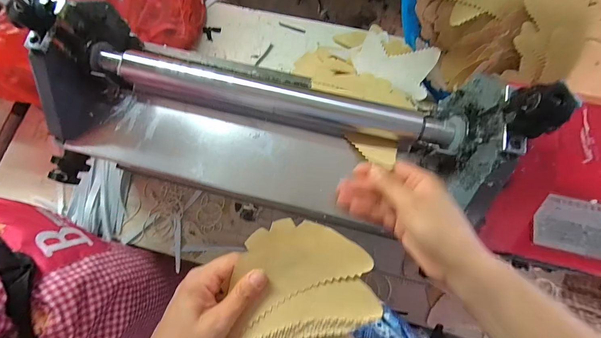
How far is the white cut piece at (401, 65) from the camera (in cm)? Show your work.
Edges: (355, 49), (427, 75)
Physical span ≈ 13.3 cm
Apparent span = √((427 − 355)² + (75 − 49)²) = 77 px
Focal length ≈ 290 px
Depth = focal length × physical span / apparent span = 290 × 13.3 / 77 = 50.1 cm
